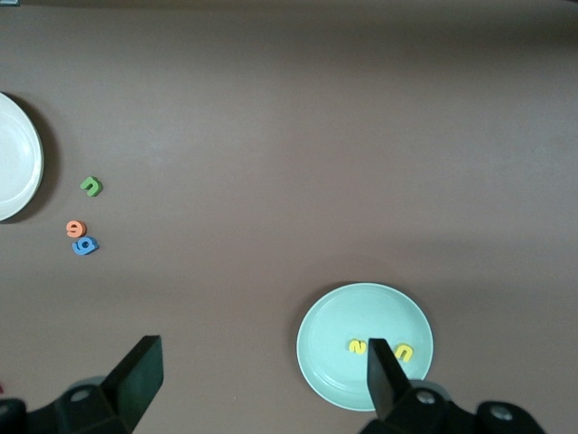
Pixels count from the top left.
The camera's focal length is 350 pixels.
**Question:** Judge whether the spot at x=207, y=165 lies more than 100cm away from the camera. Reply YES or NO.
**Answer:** NO

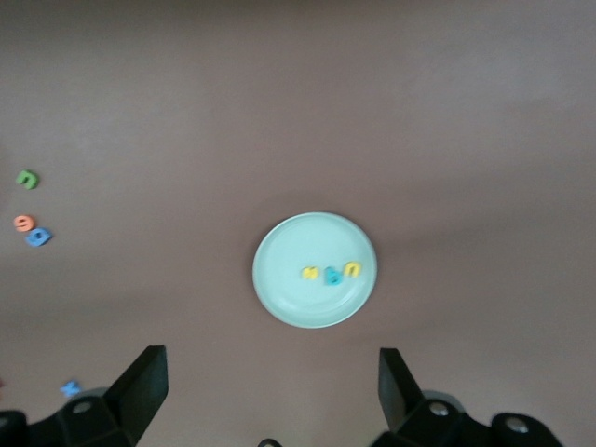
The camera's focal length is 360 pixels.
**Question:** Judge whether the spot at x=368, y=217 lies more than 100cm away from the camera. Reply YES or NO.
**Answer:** NO

